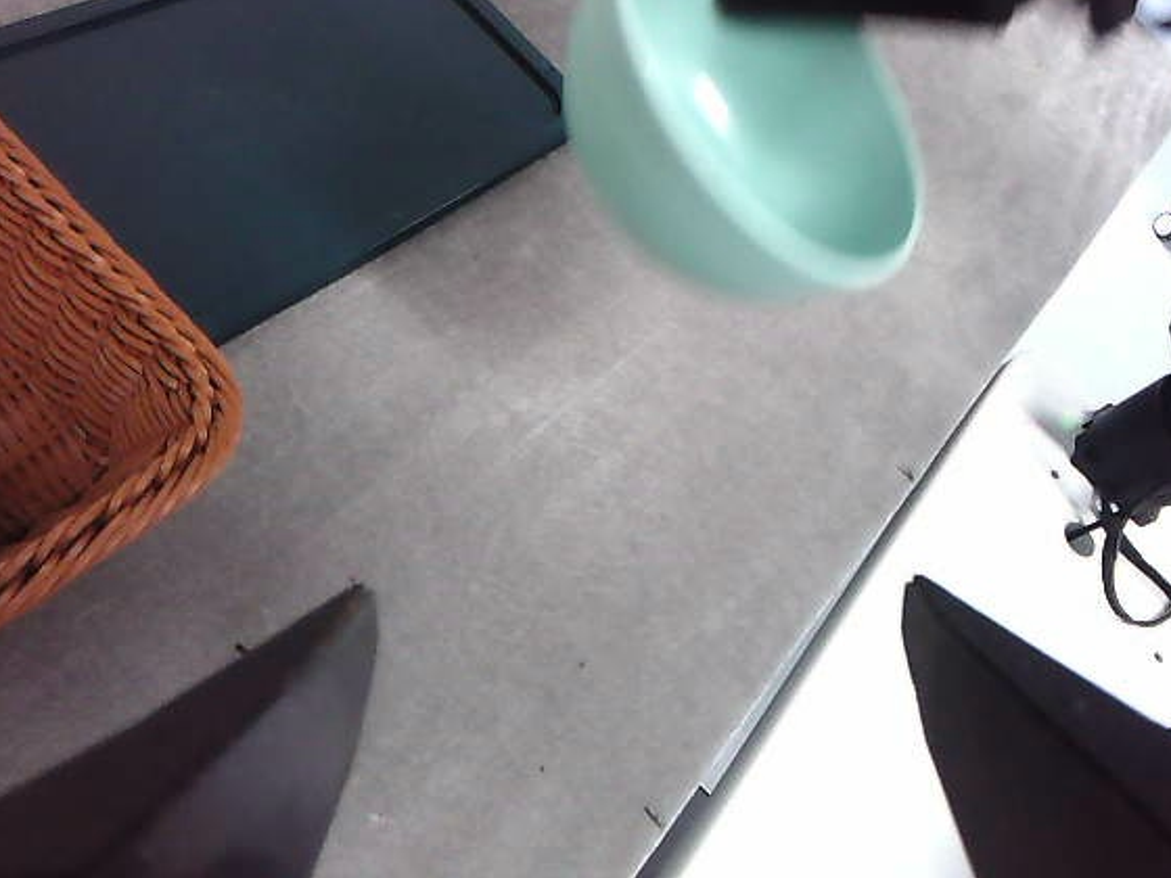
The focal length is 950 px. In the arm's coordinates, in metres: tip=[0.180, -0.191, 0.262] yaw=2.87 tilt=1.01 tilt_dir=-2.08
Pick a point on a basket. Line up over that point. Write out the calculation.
Basket: pixel (99, 404)
Spot straight below the gripper: (389, 869)
Error right in the picture ≈ -0.120 m
Error up in the picture ≈ 0.130 m
Picture right, in the arm's axes = (cos(yaw), sin(yaw)) = (cos(2.87), sin(2.87)) = (-0.963, 0.268)
Picture up, in the arm's axes = (-sin(yaw), cos(yaw)) = (-0.268, -0.963)
Move = error right × picture right + error up × picture up = -0.120 × (-0.963, 0.268) + 0.130 × (-0.268, -0.963) = (0.081, -0.157) m
Target = tip + move = (0.180, -0.191) + (0.081, -0.157) = (0.261, -0.348) m
Distance to move = √(0.081² + (-0.157)²) = 0.177 m
Lined up to begin with (within 0.02 m)? 0.177 ≥ 0.02, so no
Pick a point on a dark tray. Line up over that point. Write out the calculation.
Dark tray: pixel (262, 116)
Spot straight below the gripper: (389, 869)
Error right in the picture ≈ -0.103 m
Error up in the picture ≈ 0.291 m
Picture right, in the arm's axes = (cos(yaw), sin(yaw)) = (cos(2.87), sin(2.87)) = (-0.963, 0.268)
Picture up, in the arm's axes = (-sin(yaw), cos(yaw)) = (-0.268, -0.963)
Move = error right × picture right + error up × picture up = -0.103 × (-0.963, 0.268) + 0.291 × (-0.268, -0.963) = (0.021, -0.308) m
Target = tip + move = (0.180, -0.191) + (0.021, -0.308) = (0.201, -0.499) m
Distance to move = √(0.021² + (-0.308)²) = 0.309 m
Lined up to begin with (within 0.02 m)? 0.309 ≥ 0.02, so no
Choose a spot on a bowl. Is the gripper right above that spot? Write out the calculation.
Bowl: pixel (745, 143)
Spot straight below the gripper: (389, 869)
Error right in the picture ≈ 0.083 m
Error up in the picture ≈ 0.241 m
Picture right, in the arm's axes = (cos(yaw), sin(yaw)) = (cos(2.87), sin(2.87)) = (-0.963, 0.268)
Picture up, in the arm's axes = (-sin(yaw), cos(yaw)) = (-0.268, -0.963)
Move = error right × picture right + error up × picture up = 0.083 × (-0.963, 0.268) + 0.241 × (-0.268, -0.963) = (-0.145, -0.210) m
Target = tip + move = (0.180, -0.191) + (-0.145, -0.210) = (0.035, -0.401) m
Distance to move = √((-0.145)² + (-0.210)²) = 0.255 m
Lined up (within 0.02 m)? 0.255 ≥ 0.02, so no
